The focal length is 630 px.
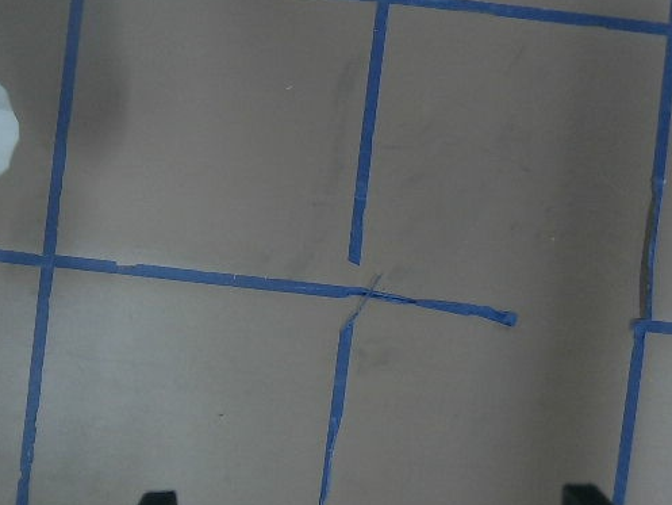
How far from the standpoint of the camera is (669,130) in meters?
0.52

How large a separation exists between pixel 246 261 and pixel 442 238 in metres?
0.16

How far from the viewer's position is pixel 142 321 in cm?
49.4

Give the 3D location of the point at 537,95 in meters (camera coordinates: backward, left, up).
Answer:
(-0.514, -0.162, 0.126)

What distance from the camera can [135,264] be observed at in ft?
1.62

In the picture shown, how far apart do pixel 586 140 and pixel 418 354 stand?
8.60 inches

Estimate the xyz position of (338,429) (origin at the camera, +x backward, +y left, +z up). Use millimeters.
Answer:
(-497, -2, -142)

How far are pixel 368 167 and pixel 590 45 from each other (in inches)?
8.04

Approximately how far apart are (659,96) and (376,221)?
0.820 feet

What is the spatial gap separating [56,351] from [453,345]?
317 millimetres

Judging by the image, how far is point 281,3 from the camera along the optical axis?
0.51 metres

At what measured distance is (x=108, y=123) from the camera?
49.8 cm

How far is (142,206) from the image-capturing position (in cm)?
49.7

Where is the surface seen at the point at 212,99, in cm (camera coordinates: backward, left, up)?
(-50.3, 9.8, 12.2)

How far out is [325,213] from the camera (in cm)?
50.3

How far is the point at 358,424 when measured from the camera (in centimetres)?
49.8

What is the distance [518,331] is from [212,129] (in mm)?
293

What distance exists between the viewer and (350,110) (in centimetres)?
50.7
